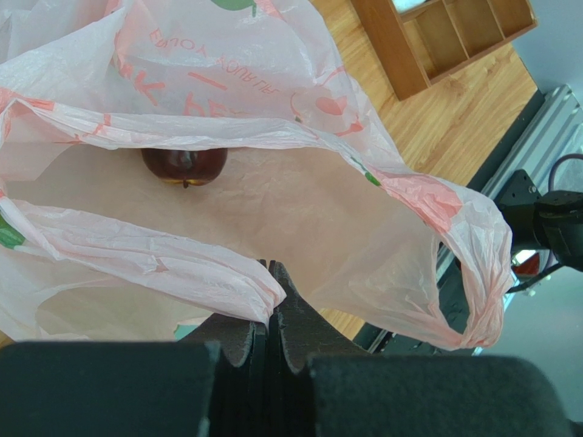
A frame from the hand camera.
1. Work out how far the spot at pixel (x=139, y=392) is from the camera's viewpoint. I need it in cm. Roughly is fine.
approximately 3 centimetres
2. Say which is nearer to the lens: the spot at pixel (x=399, y=338) or the spot at pixel (x=222, y=232).
the spot at pixel (x=222, y=232)
3. How far are the spot at pixel (x=294, y=182) and the spot at pixel (x=222, y=232) from each other? I need it in cm. Roughly is fine.
approximately 9 centimetres
